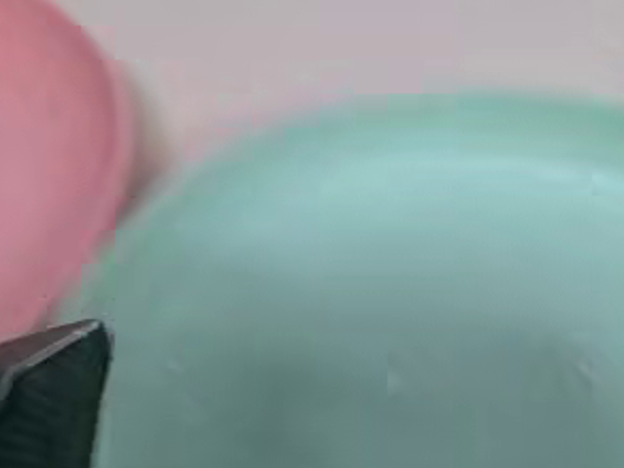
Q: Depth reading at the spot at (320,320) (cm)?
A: 18.3 centimeters
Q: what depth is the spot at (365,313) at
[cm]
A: 18.6 centimeters
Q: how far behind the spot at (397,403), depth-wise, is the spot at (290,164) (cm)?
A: 4.1 centimeters
